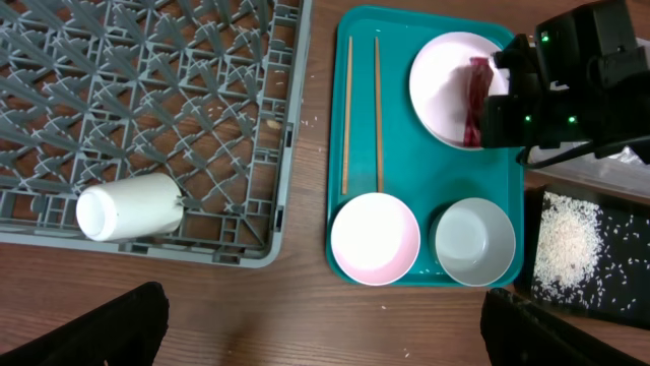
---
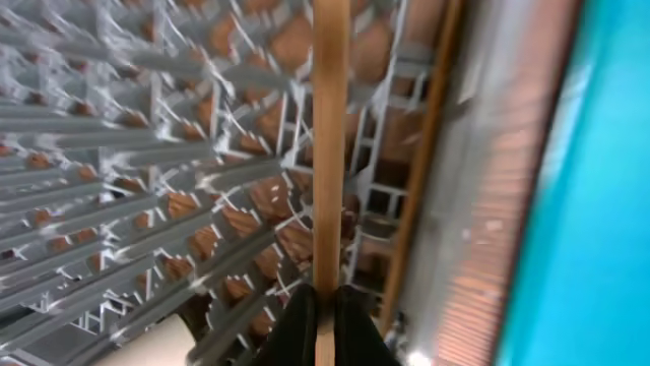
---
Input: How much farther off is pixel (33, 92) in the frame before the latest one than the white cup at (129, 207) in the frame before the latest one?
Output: 7.2 cm
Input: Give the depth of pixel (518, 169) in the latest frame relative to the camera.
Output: 19.8 cm
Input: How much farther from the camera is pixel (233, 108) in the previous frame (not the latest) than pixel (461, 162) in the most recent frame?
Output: 25.6 cm
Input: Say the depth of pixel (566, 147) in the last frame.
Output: 18.5 cm
